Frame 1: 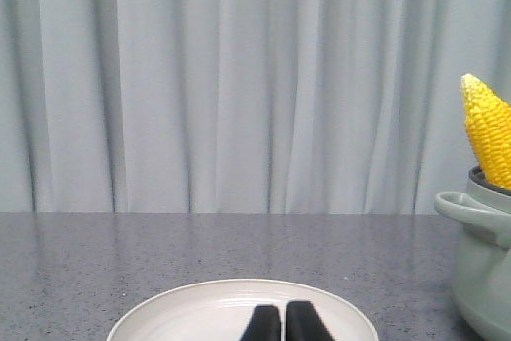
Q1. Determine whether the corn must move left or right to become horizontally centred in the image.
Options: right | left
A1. left

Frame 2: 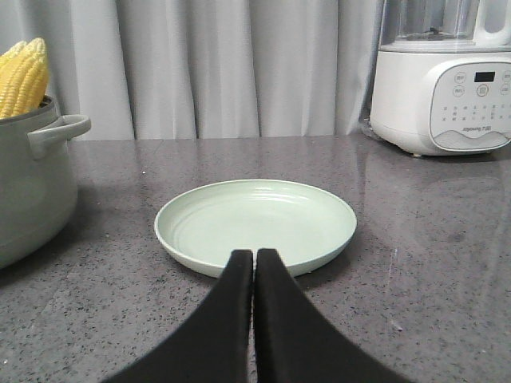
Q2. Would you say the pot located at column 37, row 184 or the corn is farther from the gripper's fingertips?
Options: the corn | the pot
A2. the corn

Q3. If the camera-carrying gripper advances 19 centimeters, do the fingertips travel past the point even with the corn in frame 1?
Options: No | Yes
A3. No

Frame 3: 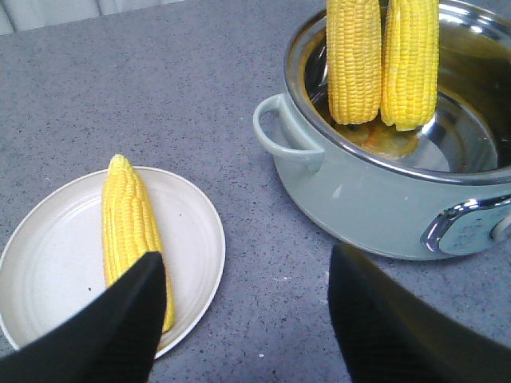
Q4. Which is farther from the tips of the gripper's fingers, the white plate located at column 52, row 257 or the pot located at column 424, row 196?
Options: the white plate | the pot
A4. the white plate

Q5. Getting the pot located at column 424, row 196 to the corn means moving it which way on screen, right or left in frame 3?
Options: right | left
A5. left

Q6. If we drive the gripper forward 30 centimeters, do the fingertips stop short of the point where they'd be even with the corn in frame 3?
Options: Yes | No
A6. No

